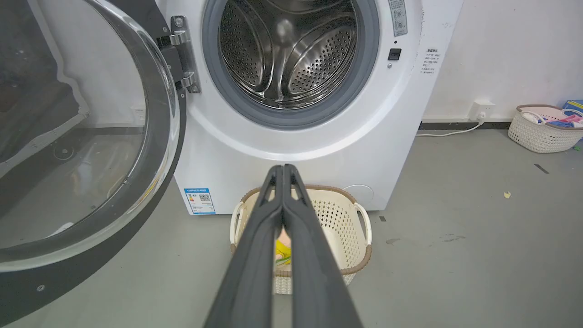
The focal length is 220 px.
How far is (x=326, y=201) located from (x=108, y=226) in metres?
0.484

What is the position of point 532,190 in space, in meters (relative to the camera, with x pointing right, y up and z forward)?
(0.916, -0.103, 0.808)

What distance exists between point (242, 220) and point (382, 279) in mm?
386

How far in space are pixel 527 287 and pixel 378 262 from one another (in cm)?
38.1

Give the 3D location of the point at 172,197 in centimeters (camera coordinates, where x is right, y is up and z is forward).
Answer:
(-41.9, -11.8, 77.7)

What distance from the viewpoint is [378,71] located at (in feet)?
1.490

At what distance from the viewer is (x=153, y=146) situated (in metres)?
0.339

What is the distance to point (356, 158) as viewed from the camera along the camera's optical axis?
568 mm

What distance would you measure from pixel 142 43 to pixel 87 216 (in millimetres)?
239

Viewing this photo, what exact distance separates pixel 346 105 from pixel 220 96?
0.277 meters

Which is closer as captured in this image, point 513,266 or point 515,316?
point 515,316

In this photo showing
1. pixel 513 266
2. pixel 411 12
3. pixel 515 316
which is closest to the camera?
pixel 411 12

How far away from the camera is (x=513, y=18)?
2.751ft

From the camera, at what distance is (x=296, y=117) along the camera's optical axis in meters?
0.519

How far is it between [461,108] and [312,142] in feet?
3.276

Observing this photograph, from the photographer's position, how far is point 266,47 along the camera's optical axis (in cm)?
66.8

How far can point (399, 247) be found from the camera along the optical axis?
640 millimetres

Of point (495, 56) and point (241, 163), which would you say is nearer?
point (241, 163)

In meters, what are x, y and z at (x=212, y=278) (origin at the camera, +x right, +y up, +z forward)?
(-0.201, -0.289, 0.562)

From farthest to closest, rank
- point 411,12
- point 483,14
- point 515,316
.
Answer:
point 483,14
point 515,316
point 411,12

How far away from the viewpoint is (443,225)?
697mm

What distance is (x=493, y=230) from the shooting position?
26.74 inches

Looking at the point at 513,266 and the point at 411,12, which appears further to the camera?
the point at 513,266
